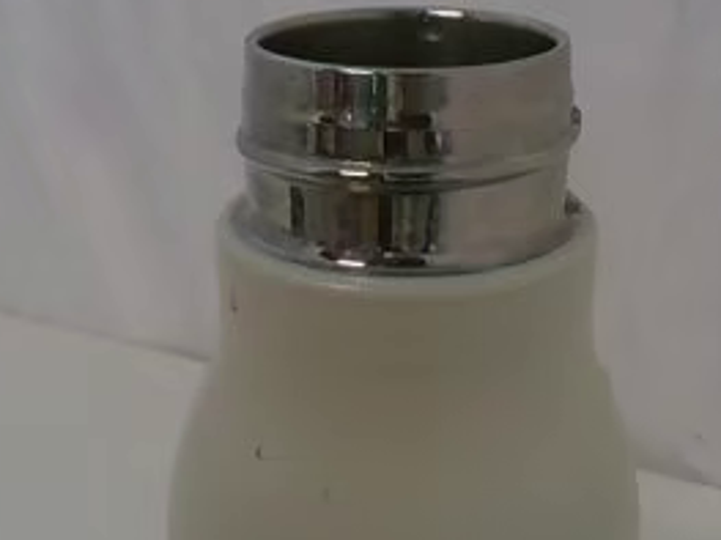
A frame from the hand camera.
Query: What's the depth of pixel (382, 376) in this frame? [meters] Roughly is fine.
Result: 0.12m.
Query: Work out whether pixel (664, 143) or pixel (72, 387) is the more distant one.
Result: Pixel (72, 387).
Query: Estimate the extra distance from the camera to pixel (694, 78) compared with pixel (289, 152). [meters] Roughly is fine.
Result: 0.26m.
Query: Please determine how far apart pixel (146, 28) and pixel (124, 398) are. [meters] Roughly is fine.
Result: 0.17m.
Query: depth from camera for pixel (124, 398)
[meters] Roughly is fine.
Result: 0.51m.
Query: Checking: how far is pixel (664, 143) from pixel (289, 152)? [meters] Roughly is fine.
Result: 0.30m.
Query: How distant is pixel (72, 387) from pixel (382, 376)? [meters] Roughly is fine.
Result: 0.43m.
